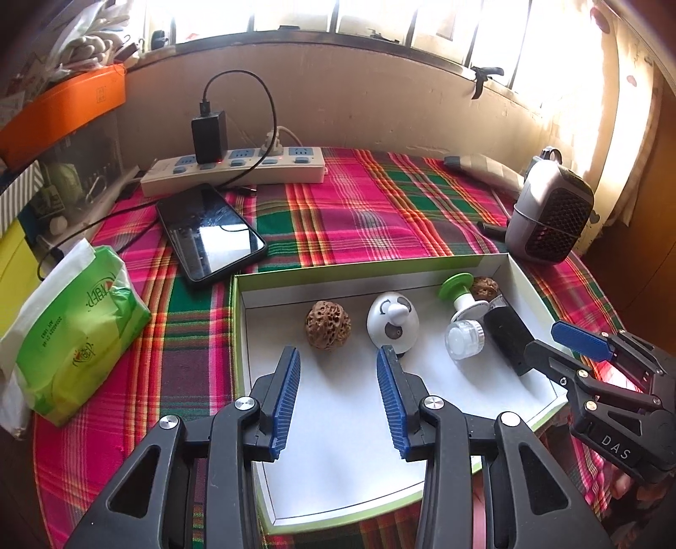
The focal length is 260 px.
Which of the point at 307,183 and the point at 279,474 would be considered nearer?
the point at 279,474

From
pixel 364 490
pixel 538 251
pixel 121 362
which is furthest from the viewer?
pixel 538 251

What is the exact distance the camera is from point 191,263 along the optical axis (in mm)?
192

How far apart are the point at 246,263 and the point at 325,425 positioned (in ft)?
0.458

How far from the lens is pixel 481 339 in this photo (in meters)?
0.159

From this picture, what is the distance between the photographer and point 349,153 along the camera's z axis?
0.399 meters

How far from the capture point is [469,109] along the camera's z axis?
0.403 metres

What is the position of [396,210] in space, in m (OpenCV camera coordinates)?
(0.070, -0.091, 0.296)

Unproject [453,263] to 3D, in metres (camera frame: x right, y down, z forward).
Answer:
(0.096, -0.020, 0.200)

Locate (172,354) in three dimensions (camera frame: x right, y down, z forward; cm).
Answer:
(-11.4, 4.7, 14.9)

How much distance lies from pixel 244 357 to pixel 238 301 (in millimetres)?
35

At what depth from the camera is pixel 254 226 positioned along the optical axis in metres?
0.242

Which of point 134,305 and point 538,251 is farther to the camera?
point 538,251

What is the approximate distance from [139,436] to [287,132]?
418mm

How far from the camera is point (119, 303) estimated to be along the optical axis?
12.7cm

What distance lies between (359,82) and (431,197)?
0.253m

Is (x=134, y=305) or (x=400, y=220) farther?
(x=400, y=220)

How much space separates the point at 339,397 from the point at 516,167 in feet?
2.369

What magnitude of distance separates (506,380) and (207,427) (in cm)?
20.1

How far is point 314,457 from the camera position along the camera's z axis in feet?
0.401

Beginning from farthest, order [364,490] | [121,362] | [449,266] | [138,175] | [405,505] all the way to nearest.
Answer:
[138,175], [449,266], [121,362], [364,490], [405,505]

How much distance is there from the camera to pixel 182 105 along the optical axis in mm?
303

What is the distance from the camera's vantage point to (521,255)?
10.26 inches
